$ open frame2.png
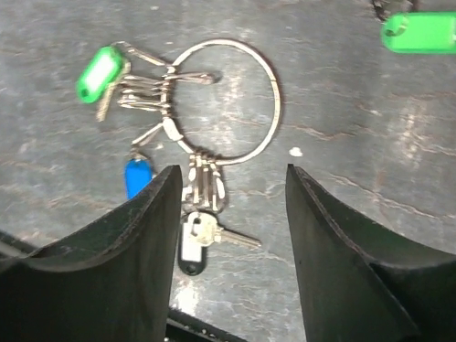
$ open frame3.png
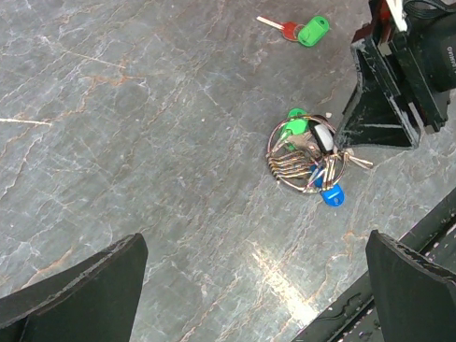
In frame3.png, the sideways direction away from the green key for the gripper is left.
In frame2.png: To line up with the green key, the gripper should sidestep left.
